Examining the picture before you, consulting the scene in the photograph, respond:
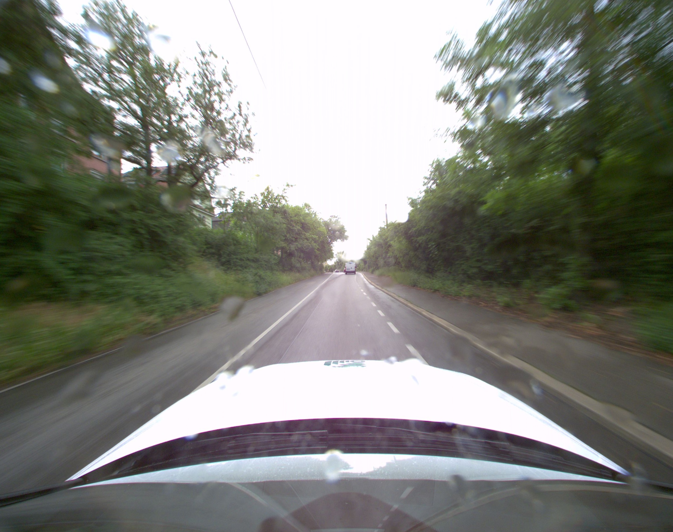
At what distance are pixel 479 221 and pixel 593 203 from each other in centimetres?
317

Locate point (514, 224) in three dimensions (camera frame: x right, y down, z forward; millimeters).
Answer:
(4961, -1123, 7213)

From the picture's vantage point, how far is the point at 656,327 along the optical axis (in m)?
3.68

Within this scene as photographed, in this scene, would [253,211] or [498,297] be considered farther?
[253,211]

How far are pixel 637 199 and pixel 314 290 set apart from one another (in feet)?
45.8

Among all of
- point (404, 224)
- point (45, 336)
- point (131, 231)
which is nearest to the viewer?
point (45, 336)

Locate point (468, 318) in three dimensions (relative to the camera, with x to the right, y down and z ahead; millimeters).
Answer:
(3177, 1342, 6298)

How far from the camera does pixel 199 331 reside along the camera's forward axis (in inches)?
276

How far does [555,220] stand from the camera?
6007mm

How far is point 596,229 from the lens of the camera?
5.12 meters

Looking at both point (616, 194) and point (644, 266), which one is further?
point (616, 194)

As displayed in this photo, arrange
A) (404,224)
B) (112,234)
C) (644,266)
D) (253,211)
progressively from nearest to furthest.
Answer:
(644,266), (112,234), (404,224), (253,211)

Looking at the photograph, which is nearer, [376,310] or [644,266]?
[644,266]

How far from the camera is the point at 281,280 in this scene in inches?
963

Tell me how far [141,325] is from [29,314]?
1.94 meters

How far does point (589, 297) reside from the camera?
208 inches

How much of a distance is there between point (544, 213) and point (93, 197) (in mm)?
12243

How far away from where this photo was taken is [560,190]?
19.3 ft

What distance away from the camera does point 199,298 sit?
10082 mm

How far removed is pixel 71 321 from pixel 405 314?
8.53m

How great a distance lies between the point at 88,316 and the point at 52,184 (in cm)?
316

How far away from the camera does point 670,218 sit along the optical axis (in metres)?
4.00

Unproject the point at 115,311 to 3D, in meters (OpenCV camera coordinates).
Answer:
(-6.17, 1.26, 6.89)
